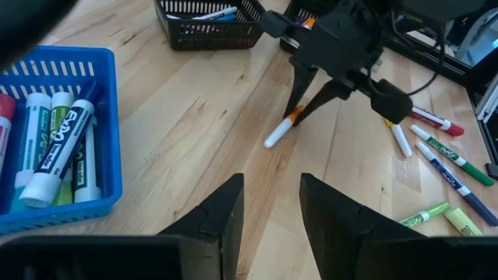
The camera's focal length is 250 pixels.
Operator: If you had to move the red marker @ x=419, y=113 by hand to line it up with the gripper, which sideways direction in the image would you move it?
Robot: left
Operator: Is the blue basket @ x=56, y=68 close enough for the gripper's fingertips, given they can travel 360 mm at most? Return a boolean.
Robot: true
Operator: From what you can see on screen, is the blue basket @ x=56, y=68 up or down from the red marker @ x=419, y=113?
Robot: up
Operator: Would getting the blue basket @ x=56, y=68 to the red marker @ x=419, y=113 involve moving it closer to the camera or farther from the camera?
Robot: farther
